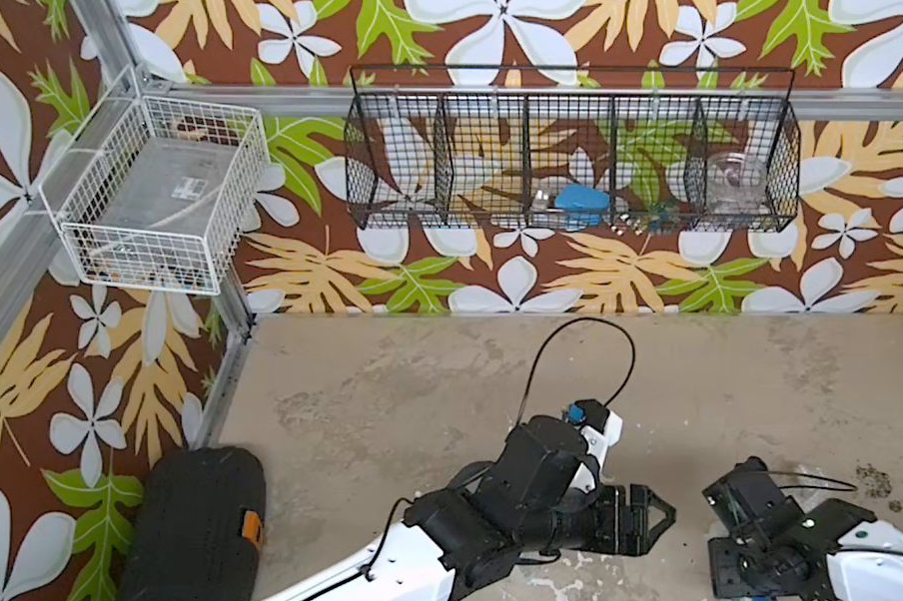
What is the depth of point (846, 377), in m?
1.172
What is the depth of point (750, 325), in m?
1.233
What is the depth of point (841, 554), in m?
0.597
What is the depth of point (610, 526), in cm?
68.1
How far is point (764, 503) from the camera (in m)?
0.698
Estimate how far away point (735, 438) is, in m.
1.083
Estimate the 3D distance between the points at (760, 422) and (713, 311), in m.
0.252
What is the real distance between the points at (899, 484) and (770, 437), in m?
0.186
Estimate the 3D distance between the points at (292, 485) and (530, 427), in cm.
55.5
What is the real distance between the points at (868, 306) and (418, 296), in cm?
77.6
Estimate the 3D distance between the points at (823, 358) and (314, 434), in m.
0.810
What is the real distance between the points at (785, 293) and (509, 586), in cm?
68.5
